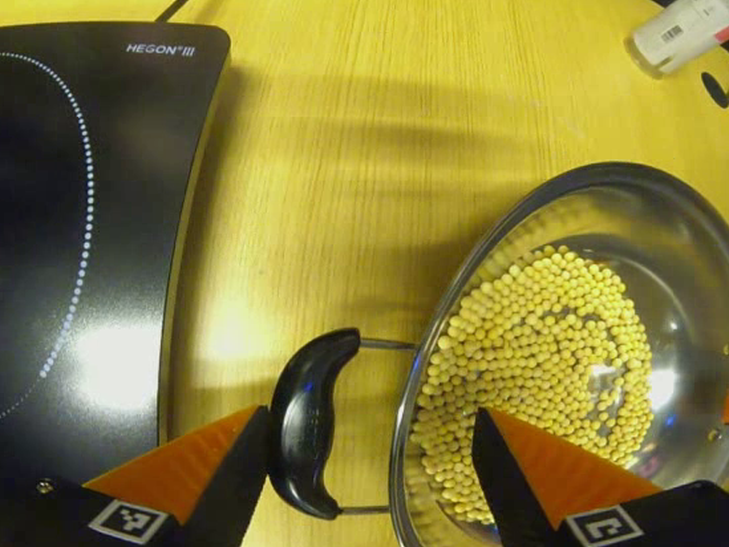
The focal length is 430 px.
Input: i need the depth for the point at [361, 24]
Roughly is fine.
Output: Maybe 23 cm.
Input: Can you see whether the point at [727, 286] or the point at [72, 426] is farther from the camera?
Output: The point at [727, 286], by depth.
Input: How far away does the point at [116, 505] sit from the point where this was shot? Roughly is fine.
Output: I'd say 7 cm.
Input: Of the point at [209, 248] and the point at [395, 51], which one is farther from the camera?
Output: the point at [395, 51]
Input: The point at [584, 405] — depth? Roughly is fine.
Output: The depth is 23 cm.
